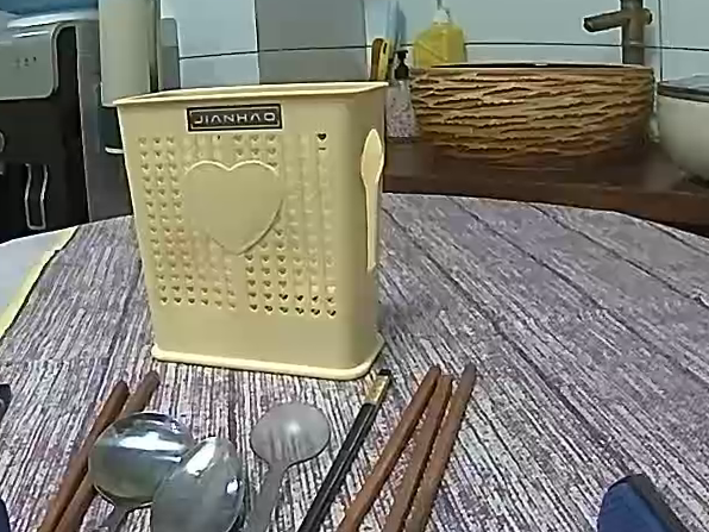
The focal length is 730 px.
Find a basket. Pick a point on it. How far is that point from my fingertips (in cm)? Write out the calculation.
Where the fingertips would meet: pixel (305, 477), depth ≈ 12.9 cm
Basket: pixel (253, 186), depth ≈ 37.2 cm
Forward = object depth - fingertip depth = 37.2 - 12.9 = 24.3 cm
Right of the fingertips ≈ -2.4 cm
Down from the fingertips ≈ -8.2 cm
Straight-line distance = sqrt(forward^2 + right^2 + down^2) = sqrt(24.3^2 + (-2.4)^2 + (-8.2)^2) = 25.8 cm
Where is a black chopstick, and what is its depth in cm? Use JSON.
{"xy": [372, 400], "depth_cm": 35.5}
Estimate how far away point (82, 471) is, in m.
0.304
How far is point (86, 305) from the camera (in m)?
0.531
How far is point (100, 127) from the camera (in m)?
1.026
